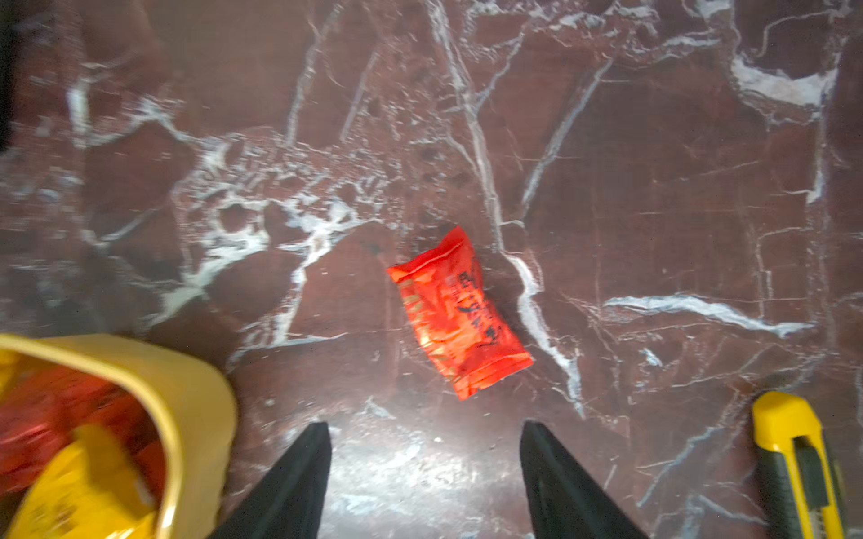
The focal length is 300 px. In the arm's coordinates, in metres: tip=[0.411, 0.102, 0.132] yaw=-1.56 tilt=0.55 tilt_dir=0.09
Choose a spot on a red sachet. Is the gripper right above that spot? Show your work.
Red sachet: pixel (469, 341)
Where the gripper would land: (432, 365)
Error right in the image ≈ 0.022 m
Error up in the image ≈ 0.016 m
Image right, in the arm's axes = (cos(yaw), sin(yaw)) = (cos(-1.56), sin(-1.56)) = (0.011, -1.000)
Image up, in the arm's axes = (-sin(yaw), cos(yaw)) = (1.000, 0.011)
Move = error right * image right + error up * image up = 0.022 * (0.011, -1.000) + 0.016 * (1.000, 0.011) = (0.016, -0.022) m
New position = tip + move = (0.411, 0.102) + (0.016, -0.022) = (0.427, 0.080) m
Length of the move = sqrt(0.016^2 + (-0.022)^2) = 0.027 m
Lined up (within 0.02 m)? 0.027 >= 0.02, so no
